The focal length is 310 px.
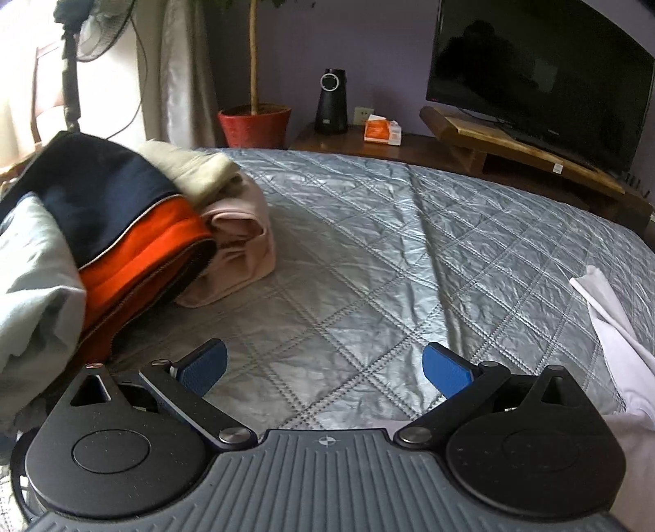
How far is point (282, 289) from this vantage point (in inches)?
9.81

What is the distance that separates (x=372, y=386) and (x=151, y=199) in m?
0.212

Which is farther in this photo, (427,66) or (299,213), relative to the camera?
(427,66)

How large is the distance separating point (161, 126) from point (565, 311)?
1.246m

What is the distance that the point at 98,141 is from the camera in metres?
0.229

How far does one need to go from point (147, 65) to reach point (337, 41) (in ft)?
2.424

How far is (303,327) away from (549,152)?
1.122 metres

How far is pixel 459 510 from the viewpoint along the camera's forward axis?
3.8 centimetres

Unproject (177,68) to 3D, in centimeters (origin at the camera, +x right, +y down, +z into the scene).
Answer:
(-51.6, -71.5, 78.9)

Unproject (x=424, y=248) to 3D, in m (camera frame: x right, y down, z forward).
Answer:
(0.098, -0.027, 0.297)

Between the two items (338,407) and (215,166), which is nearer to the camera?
(338,407)

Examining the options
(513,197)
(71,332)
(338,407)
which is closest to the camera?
(71,332)

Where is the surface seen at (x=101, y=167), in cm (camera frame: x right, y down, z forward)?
(-21.6, -10.3, 22.2)

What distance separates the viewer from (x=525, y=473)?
1.62 inches

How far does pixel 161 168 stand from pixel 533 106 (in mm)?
1178

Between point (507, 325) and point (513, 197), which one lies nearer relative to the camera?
point (507, 325)

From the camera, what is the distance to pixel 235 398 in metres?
0.174

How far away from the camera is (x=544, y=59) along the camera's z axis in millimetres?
667

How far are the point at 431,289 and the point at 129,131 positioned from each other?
1.120m

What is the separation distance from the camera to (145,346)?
0.193 m

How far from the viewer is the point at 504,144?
78.5cm

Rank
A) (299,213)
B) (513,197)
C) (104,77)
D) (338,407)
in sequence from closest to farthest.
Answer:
(338,407), (299,213), (513,197), (104,77)

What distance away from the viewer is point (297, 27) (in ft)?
3.079
